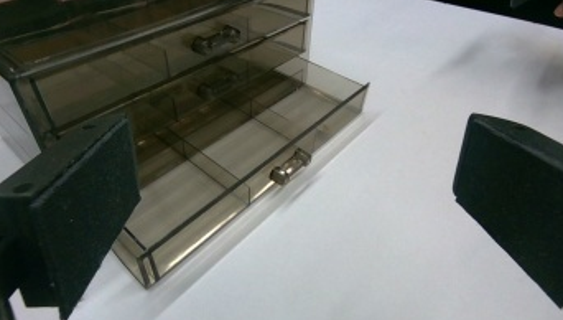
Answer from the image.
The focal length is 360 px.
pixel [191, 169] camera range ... 26 centimetres
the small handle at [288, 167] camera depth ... 24 centimetres
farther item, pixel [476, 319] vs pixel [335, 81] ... Pixel [335, 81]
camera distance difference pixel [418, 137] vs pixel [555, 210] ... 24 centimetres
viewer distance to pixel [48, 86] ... 16 centimetres
